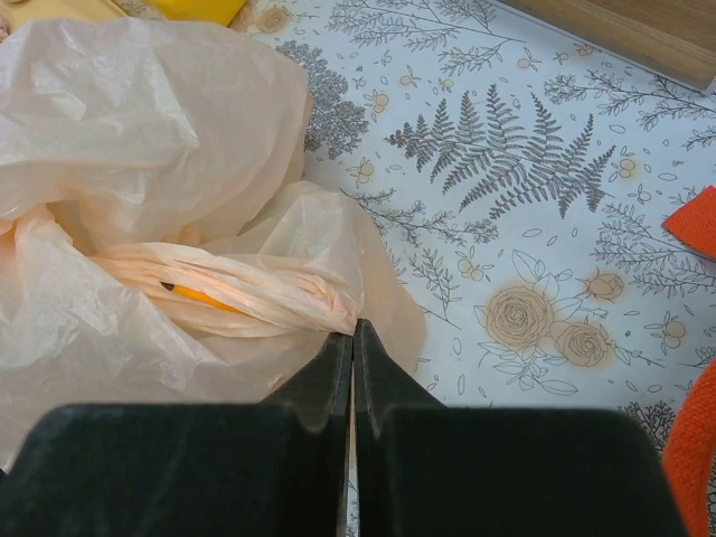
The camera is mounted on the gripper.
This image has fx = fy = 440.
The camera is separated from the spot at (310, 311) by 5.6 inches.
Seen from the camera, the spot at (22, 228) lies at a depth of 6.2 inches.
Measured from the camera, the closer of the spot at (501, 131) and the spot at (624, 389) is the spot at (624, 389).
Looking through the camera, the spot at (435, 275) is about 11.9 inches away.
Of the spot at (452, 305) and the spot at (335, 363), the one nearer the lens is the spot at (335, 363).
